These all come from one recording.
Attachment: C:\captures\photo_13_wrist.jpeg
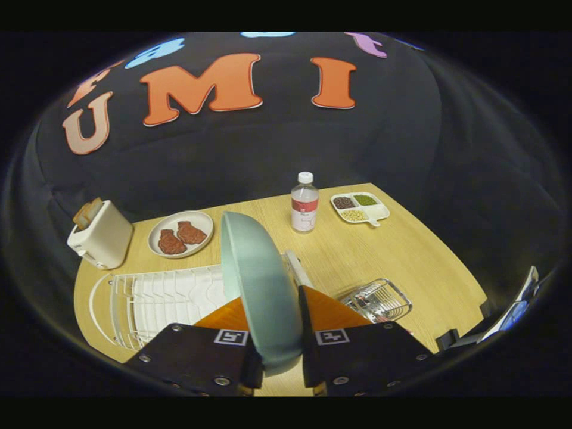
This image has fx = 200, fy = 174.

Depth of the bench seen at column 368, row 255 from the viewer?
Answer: 41.1 centimeters.
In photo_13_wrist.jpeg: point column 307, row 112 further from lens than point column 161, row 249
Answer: Yes.
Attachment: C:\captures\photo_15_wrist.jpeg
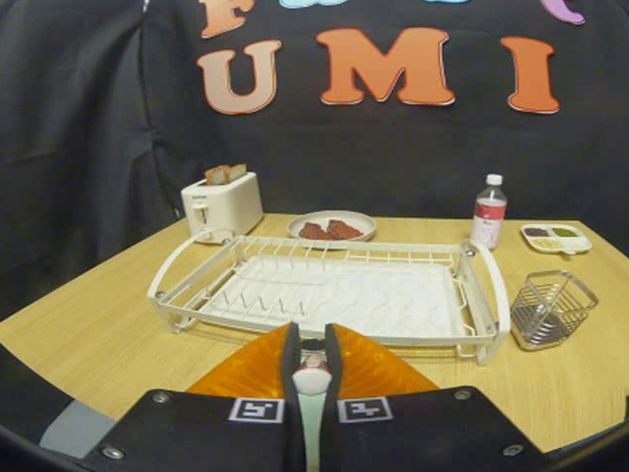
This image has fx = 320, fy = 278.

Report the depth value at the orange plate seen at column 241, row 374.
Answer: 10.1 centimeters.
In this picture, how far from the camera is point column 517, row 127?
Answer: 65.4 centimeters.
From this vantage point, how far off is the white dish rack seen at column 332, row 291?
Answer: 49.1 centimeters.
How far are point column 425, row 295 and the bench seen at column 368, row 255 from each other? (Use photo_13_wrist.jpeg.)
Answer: 17.9 centimeters.
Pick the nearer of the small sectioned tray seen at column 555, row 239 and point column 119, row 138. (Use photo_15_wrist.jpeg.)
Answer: The small sectioned tray seen at column 555, row 239.
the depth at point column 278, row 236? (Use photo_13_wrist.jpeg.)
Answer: 46.8 centimeters.
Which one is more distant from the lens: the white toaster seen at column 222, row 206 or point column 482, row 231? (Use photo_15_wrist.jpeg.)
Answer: The white toaster seen at column 222, row 206.
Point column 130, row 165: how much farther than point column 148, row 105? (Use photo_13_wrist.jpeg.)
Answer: 10.3 centimeters.
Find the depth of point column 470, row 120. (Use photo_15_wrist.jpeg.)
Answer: 69.1 centimeters.
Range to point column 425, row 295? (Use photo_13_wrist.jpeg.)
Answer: 30.3 centimeters.
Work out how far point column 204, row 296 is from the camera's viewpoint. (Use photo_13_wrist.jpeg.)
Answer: 33.0 centimeters.
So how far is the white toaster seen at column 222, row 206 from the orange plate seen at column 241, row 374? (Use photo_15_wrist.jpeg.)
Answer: 61.0 centimeters.
